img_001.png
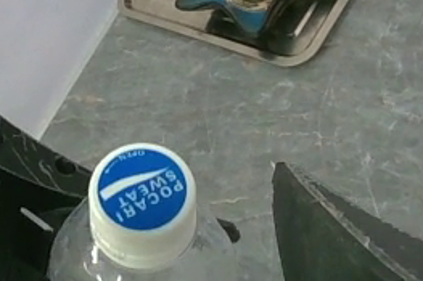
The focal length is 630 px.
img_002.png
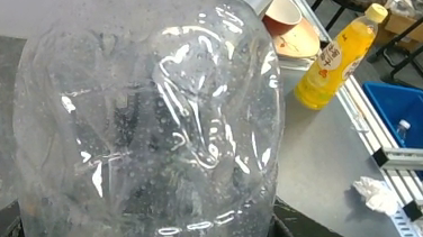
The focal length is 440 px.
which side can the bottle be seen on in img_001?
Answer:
left
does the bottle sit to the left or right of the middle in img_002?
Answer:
right
